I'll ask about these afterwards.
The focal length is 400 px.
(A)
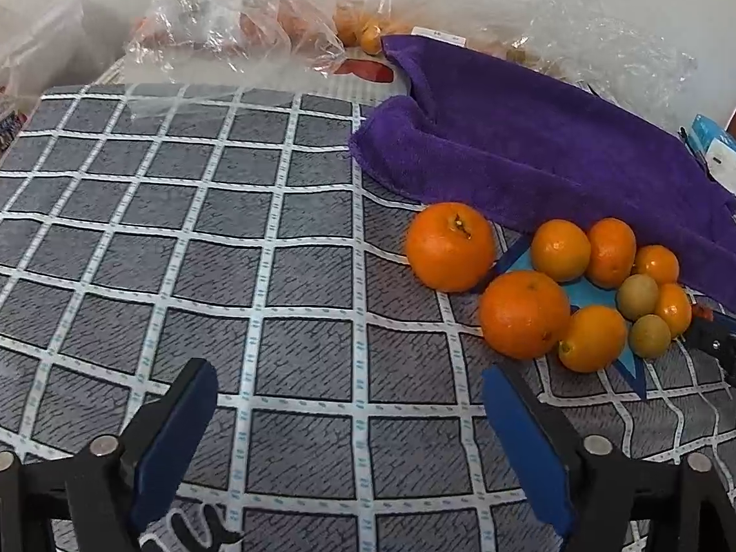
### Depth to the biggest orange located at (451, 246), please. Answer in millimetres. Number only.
165

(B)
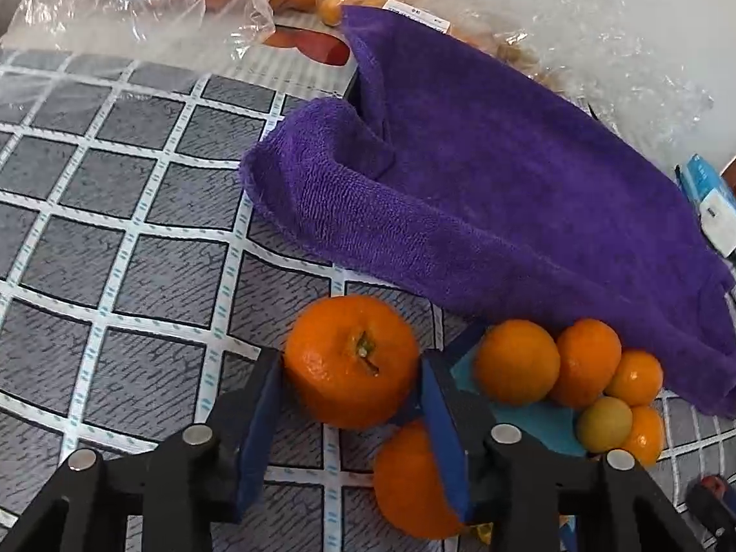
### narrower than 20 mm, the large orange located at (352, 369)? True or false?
False

